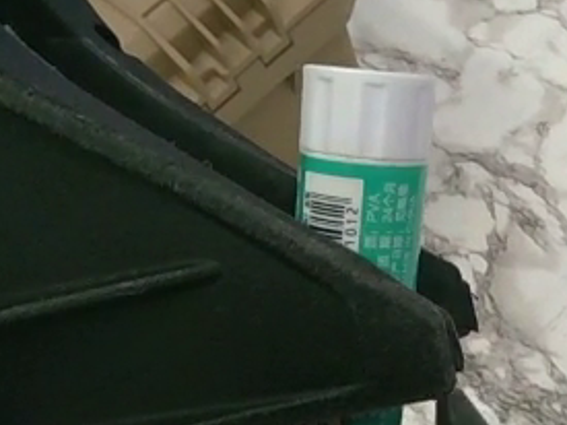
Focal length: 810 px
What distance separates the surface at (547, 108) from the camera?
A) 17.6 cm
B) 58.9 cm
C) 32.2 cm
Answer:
B
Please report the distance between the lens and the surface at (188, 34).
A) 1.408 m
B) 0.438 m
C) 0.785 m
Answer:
B
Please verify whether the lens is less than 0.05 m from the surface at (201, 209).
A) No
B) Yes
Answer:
A
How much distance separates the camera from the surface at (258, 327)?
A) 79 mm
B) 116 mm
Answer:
B
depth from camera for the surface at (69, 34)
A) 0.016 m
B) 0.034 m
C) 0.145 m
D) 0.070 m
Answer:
C
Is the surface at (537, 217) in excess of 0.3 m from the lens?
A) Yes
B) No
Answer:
A
